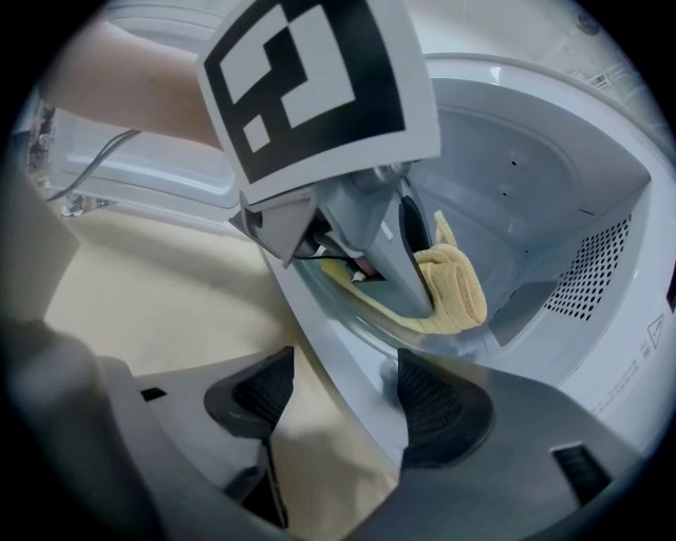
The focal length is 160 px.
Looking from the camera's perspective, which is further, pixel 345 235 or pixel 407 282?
pixel 407 282

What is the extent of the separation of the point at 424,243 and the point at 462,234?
0.691 feet

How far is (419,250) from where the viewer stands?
131 millimetres

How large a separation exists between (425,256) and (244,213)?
132 mm

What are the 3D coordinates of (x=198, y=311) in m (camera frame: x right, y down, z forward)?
(-0.115, 0.034, 0.102)

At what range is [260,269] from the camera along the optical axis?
185mm

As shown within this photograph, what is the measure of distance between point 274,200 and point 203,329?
110 mm

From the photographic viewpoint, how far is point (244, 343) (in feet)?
0.349

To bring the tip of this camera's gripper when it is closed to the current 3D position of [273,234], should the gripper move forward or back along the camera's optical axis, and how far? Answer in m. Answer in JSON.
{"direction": "back", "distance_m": 0.020}

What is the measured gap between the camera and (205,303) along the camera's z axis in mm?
111

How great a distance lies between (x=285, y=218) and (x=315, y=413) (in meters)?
0.127

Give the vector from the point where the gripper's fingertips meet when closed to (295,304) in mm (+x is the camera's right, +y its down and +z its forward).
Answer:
(-31, -23, 25)

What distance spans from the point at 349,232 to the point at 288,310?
121mm

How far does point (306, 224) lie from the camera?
7.1 cm

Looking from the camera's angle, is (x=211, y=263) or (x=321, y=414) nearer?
(x=321, y=414)

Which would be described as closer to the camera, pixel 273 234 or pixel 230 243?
pixel 273 234

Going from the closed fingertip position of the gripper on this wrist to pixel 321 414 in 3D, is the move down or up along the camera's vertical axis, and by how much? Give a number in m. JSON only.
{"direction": "down", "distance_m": 0.050}

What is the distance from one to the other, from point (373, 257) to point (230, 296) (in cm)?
13.4

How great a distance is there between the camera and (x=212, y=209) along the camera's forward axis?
173 mm

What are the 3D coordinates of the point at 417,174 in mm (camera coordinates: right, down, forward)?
(145, -178, 255)

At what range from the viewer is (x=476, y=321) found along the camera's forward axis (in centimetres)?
10.9

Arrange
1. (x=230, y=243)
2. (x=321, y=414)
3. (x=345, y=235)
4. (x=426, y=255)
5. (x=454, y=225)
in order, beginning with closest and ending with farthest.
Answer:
(x=345, y=235) → (x=321, y=414) → (x=426, y=255) → (x=230, y=243) → (x=454, y=225)

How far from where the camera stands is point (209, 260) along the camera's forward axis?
14.9cm

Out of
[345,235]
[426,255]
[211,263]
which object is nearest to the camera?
[345,235]

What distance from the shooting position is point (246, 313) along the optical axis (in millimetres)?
129

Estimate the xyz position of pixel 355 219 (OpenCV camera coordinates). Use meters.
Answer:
(0.007, -0.023, 0.071)

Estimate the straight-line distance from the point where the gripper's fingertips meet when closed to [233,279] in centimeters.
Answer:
12.2
